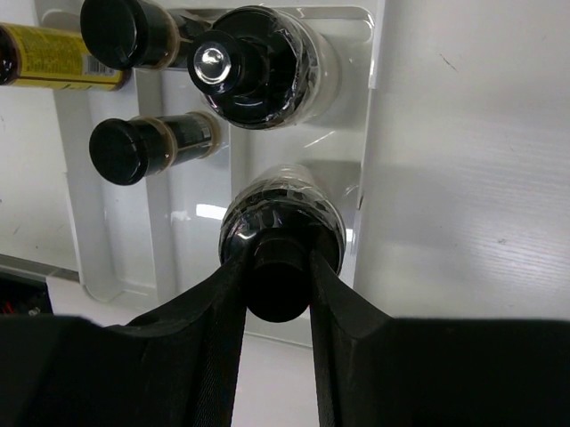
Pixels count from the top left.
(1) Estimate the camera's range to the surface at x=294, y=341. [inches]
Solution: Estimated at 12.9 inches.
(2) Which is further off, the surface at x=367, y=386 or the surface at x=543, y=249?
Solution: My answer is the surface at x=543, y=249.
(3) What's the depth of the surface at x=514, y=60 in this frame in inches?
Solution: Maybe 9.2 inches.
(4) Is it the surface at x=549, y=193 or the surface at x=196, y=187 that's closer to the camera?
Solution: The surface at x=549, y=193.
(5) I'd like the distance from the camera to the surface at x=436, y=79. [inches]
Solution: Estimated at 9.8 inches.
